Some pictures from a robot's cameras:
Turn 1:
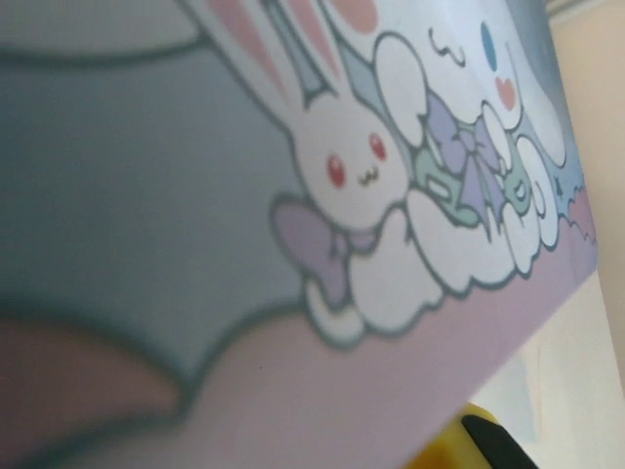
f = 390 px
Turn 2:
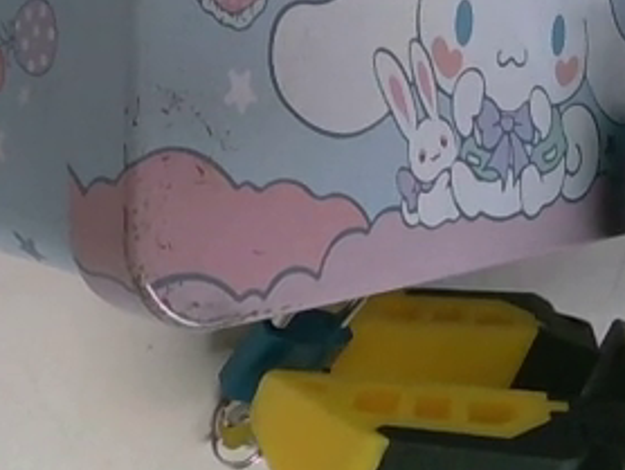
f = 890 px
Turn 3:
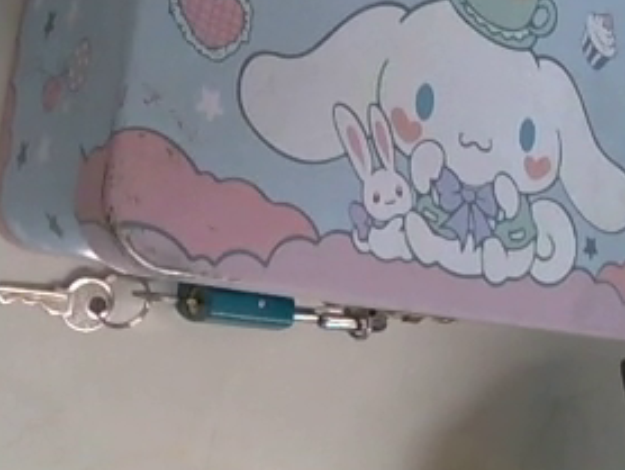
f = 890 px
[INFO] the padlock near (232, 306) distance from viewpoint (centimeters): 23
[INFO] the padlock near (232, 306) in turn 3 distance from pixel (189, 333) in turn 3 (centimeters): 2
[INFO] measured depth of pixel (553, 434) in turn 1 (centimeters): 27
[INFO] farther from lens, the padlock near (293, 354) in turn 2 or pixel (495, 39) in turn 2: padlock near (293, 354) in turn 2
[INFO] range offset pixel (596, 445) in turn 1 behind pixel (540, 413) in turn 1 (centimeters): 9
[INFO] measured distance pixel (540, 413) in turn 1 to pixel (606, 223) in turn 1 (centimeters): 38
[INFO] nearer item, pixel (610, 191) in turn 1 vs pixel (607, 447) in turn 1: pixel (607, 447) in turn 1
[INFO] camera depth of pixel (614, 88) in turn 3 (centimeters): 24
